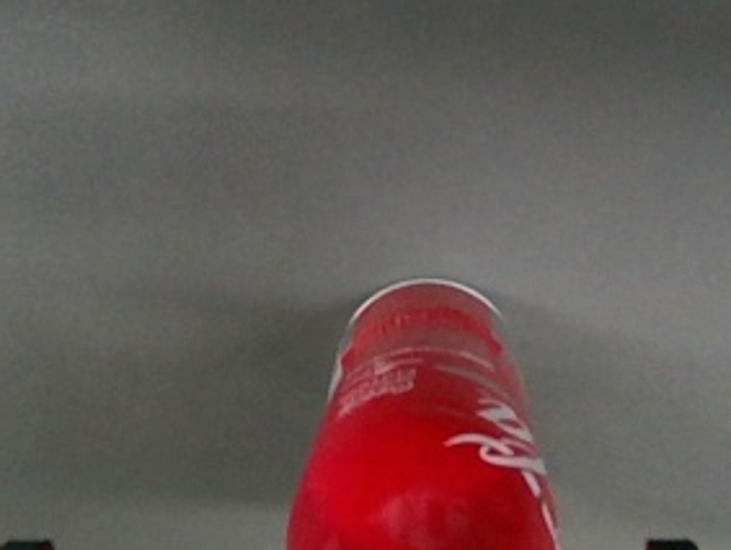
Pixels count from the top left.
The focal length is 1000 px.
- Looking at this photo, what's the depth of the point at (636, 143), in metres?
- 0.276 m.
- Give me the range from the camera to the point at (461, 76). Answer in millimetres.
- 274 mm.
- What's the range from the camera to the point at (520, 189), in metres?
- 0.280 m.
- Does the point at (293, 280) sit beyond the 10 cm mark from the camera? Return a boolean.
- True
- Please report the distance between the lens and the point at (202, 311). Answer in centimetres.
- 29.4 cm.
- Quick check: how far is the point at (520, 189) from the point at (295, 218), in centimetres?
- 6.5 cm.
